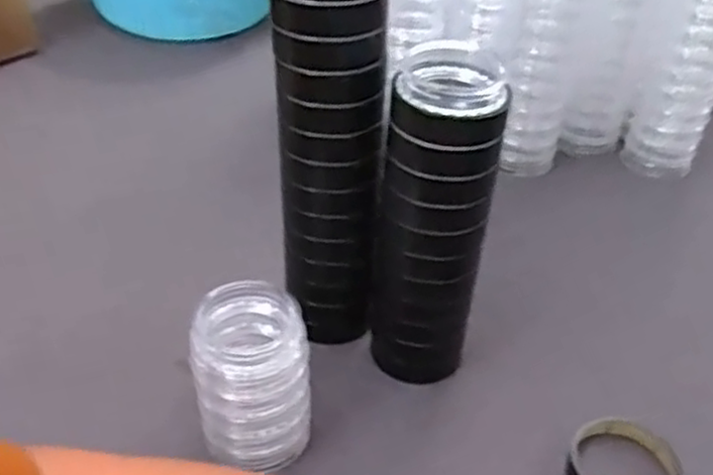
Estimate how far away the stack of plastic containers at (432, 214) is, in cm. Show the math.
Endpoints: (456, 41), (420, 385)
Real span ≈ 23.2 cm
Span in the image = √((456 - 420)² + (385 - 41)²) = 346 px
Focal length ≈ 750 px
Distance from the camera = focal length × real span / span in the image = 750 × 23.2 / 346 = 50.3 cm
